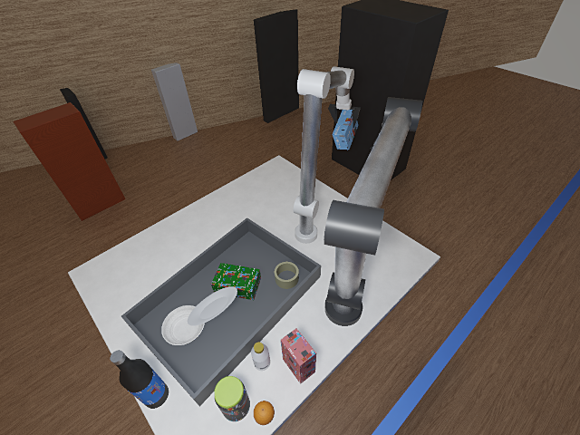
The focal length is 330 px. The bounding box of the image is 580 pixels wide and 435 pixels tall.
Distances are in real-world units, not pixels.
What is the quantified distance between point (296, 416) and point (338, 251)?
1095mm

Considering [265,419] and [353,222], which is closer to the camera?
[353,222]

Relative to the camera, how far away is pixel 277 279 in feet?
4.096

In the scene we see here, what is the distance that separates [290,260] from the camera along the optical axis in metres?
1.363

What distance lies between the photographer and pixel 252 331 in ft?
3.795

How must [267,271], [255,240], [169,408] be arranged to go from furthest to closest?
1. [255,240]
2. [267,271]
3. [169,408]

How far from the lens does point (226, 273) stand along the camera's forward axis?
1.256m

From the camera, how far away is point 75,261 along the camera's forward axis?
217.1 centimetres

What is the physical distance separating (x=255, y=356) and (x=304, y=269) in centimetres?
41.9

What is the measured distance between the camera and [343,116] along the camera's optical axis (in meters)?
1.580

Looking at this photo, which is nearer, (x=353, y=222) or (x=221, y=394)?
(x=353, y=222)

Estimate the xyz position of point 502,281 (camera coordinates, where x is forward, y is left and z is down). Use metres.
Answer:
(0.592, -0.378, 0.114)

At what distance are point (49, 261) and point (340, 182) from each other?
6.893ft

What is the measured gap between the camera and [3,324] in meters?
1.873

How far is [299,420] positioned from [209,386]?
0.711 m

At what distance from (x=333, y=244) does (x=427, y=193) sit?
6.726 feet

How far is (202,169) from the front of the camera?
2818mm

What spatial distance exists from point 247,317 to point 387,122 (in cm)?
80.6

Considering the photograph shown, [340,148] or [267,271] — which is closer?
[267,271]

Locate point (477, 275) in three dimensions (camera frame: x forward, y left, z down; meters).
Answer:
(1.997, -1.122, 0.345)

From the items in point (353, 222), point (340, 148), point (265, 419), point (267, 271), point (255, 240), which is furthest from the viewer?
point (340, 148)

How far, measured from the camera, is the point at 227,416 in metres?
0.931

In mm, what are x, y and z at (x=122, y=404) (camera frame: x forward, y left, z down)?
(1566, 786, 880)
